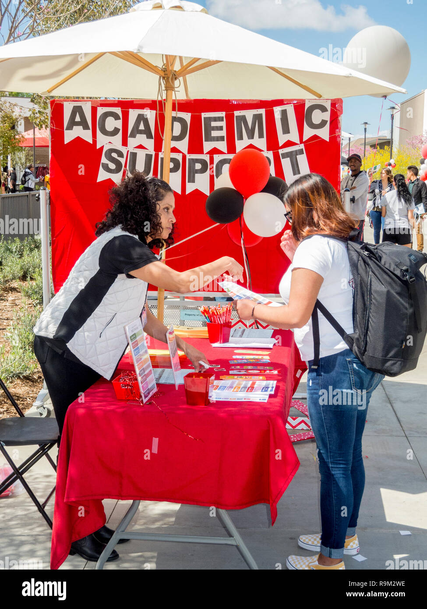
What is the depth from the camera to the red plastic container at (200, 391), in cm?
221.1
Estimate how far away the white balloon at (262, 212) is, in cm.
389.8
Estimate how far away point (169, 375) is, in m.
2.670
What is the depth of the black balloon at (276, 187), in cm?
402.0
